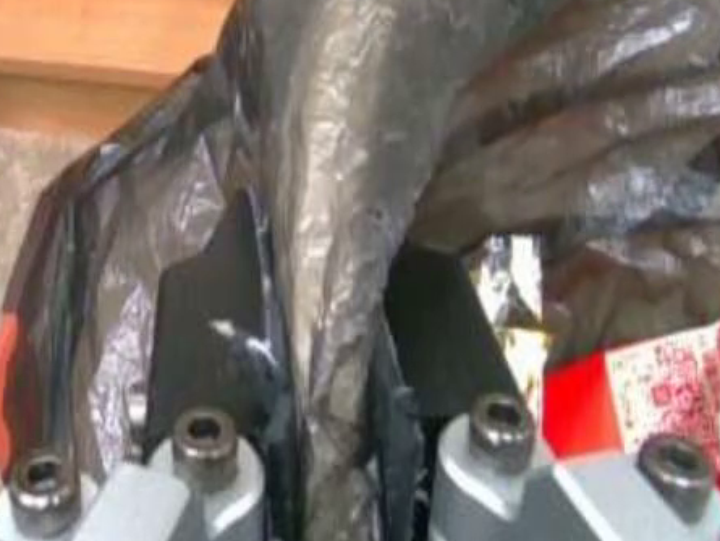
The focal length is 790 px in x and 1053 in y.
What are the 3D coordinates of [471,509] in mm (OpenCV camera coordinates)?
(12, 21, 97)

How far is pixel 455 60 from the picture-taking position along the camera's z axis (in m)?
0.14

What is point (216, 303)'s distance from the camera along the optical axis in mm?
116

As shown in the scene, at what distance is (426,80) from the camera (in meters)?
0.13

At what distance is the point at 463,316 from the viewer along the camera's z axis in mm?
119

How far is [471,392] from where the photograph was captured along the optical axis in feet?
0.35

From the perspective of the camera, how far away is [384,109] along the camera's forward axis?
12.4 cm

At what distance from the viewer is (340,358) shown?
11.2 cm

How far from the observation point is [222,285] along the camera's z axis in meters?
0.12

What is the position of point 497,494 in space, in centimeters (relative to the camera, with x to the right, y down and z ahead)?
(1.5, 1.9, 9.6)

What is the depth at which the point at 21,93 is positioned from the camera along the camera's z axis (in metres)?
0.55
